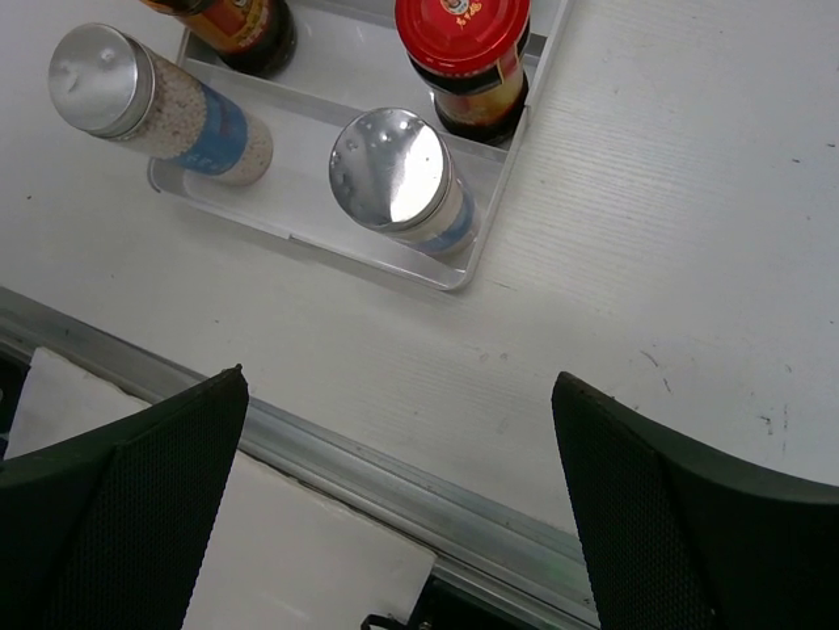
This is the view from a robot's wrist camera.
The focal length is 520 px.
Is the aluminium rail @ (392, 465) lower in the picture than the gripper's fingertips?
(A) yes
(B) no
A
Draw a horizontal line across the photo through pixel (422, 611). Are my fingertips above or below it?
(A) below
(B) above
B
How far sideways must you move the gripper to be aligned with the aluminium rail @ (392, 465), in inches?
0.6 in to the left
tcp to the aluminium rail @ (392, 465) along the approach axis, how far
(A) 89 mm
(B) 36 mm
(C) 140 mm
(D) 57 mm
A
